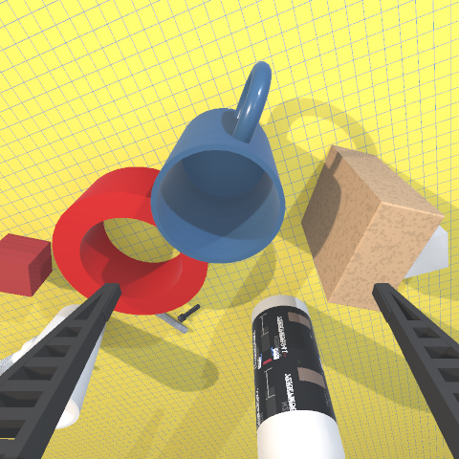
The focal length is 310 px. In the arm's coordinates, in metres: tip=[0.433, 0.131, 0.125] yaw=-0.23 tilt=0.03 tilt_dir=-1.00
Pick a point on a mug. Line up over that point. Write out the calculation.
Mug: at (222, 185)
Going straight down, the gripper lands at: (242, 172)
Offset right in the picture ≈ -0.017 m
Offset up in the picture ≈ -0.011 m
Picture right, in the arm's axes = (cos(yaw), sin(yaw)) = (cos(-0.23), sin(-0.23)) = (0.974, -0.228)
Picture up, in the arm's axes = (-sin(yaw), cos(yaw)) = (0.228, 0.974)
Move = offset right × picture right + offset up × picture up = -0.017 × (0.974, -0.228) + (-0.011) × (0.228, 0.974) = (-0.019, -0.007) m
Goal = tip + move = (0.433, 0.131) + (-0.019, -0.007) = (0.414, 0.124) m
Length of the move = √((-0.019)² + (-0.007)²) = 0.02025 m
Lined up to begin with (within 0.02 m)? 0.02025 ≥ 0.02, so no
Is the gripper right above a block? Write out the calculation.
Block: at (17, 265)
Going straight down, the gripper lands at: (242, 172)
Offset right in the picture ≈ -0.183 m
Offset up in the picture ≈ -0.064 m
Picture right, in the arm's axes = (cos(yaw), sin(yaw)) = (cos(-0.23), sin(-0.23)) = (0.974, -0.228)
Picture up, in the arm's axes = (-sin(yaw), cos(yaw)) = (0.228, 0.974)
Move = offset right × picture right + offset up × picture up = -0.183 × (0.974, -0.228) + (-0.064) × (0.228, 0.974) = (-0.193, -0.021) m
Goal = tip + move = (0.433, 0.131) + (-0.193, -0.021) = (0.240, 0.110) m
Length of the move = √((-0.193)² + (-0.021)²) = 0.194 m
Lined up (within 0.02 m)? 0.194 ≥ 0.02, so no
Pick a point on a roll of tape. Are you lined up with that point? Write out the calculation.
Roll of tape: at (107, 261)
Going straight down, the gripper lands at: (242, 172)
Offset right in the picture ≈ -0.118 m
Offset up in the picture ≈ -0.073 m
Picture right, in the arm's axes = (cos(yaw), sin(yaw)) = (cos(-0.23), sin(-0.23)) = (0.974, -0.228)
Picture up, in the arm's axes = (-sin(yaw), cos(yaw)) = (0.228, 0.974)
Move = offset right × picture right + offset up × picture up = -0.118 × (0.974, -0.228) + (-0.073) × (0.228, 0.974) = (-0.132, -0.044) m
Goal = tip + move = (0.433, 0.131) + (-0.132, -0.044) = (0.301, 0.087) m
Length of the move = √((-0.132)² + (-0.044)²) = 0.139 m
Lined up (within 0.02 m)? 0.139 ≥ 0.02, so no
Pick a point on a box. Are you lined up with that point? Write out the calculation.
Box: at (364, 227)
Going straight down, the gripper lands at: (242, 172)
Offset right in the picture ≈ 0.064 m
Offset up in the picture ≈ 0.004 m
Picture right, in the arm's axes = (cos(yaw), sin(yaw)) = (cos(-0.23), sin(-0.23)) = (0.974, -0.228)
Picture up, in the arm's axes = (-sin(yaw), cos(yaw)) = (0.228, 0.974)
Move = offset right × picture right + offset up × picture up = 0.064 × (0.974, -0.228) + 0.004 × (0.228, 0.974) = (0.063, -0.011) m
Goal = tip + move = (0.433, 0.131) + (0.063, -0.011) = (0.496, 0.120) m
Length of the move = √(0.063² + (-0.011)²) = 0.064 m
Lined up (within 0.02 m)? 0.064 ≥ 0.02, so no
